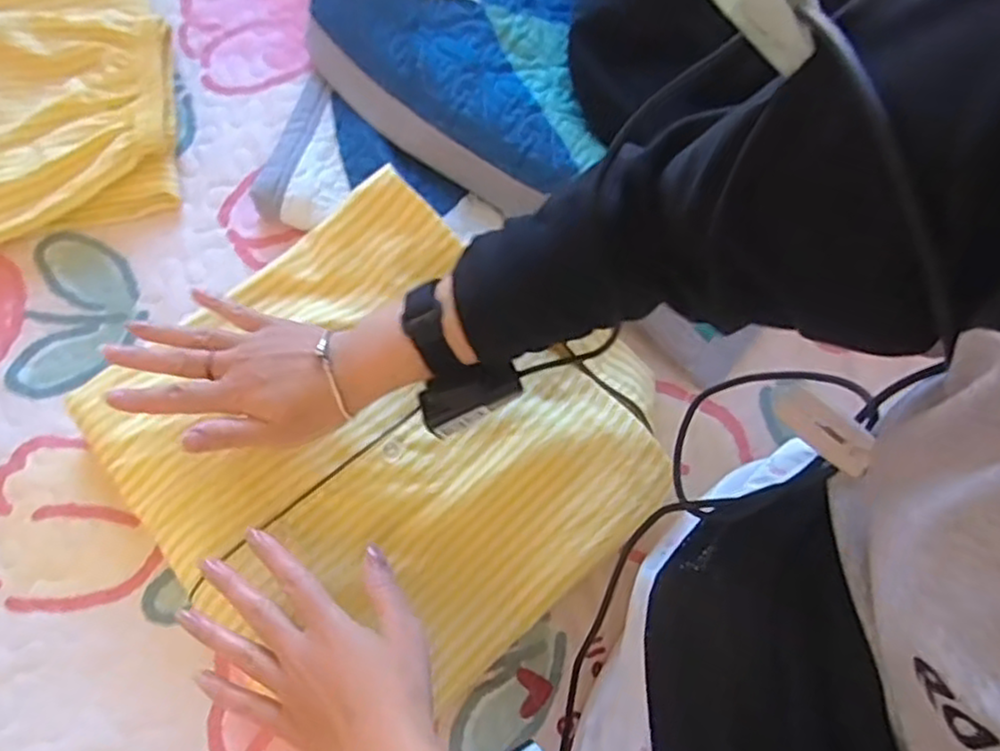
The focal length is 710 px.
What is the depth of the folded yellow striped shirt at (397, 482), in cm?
50.1
